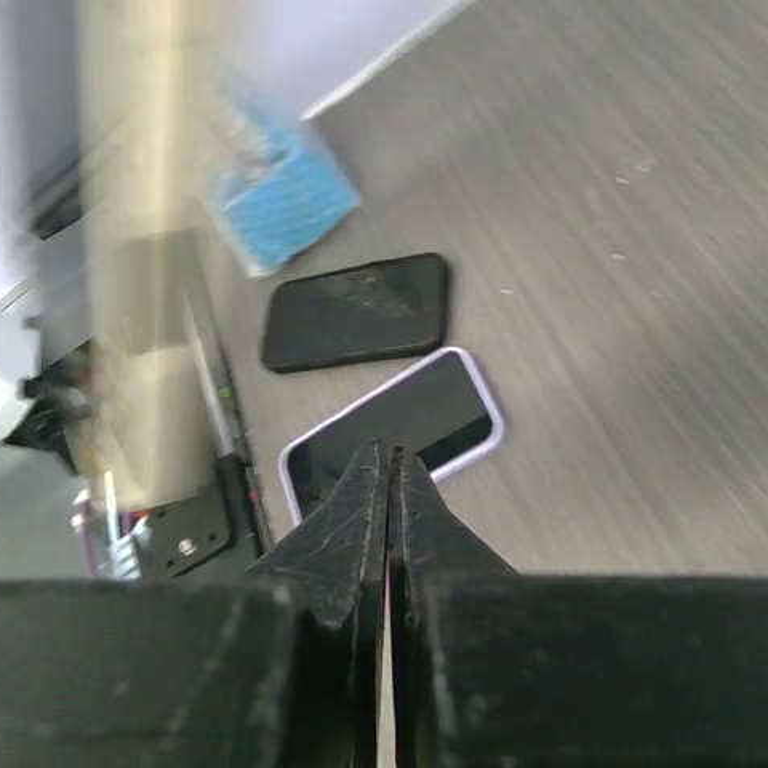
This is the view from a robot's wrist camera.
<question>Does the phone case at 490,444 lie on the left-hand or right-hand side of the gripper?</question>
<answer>right</answer>
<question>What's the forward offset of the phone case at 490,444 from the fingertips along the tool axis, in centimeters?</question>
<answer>15.4 cm</answer>
